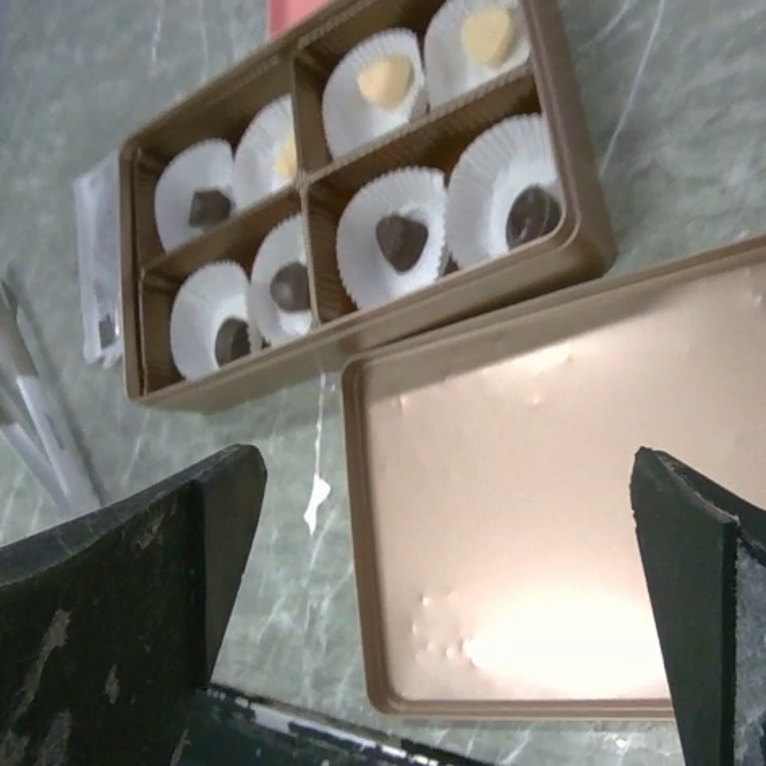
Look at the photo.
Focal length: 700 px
Estimate the distance from the camera to the brown box near (285,68). (Unit: inches)
Along the camera's viewing axis, the brown box near (285,68) is 17.8 inches out.

how much do we shift the wrist sideways to center the fingers on the brown box near (285,68)
(Unit: inches)
The side offset from the fingertips to the brown box near (285,68) works out to 4.6 inches to the left.

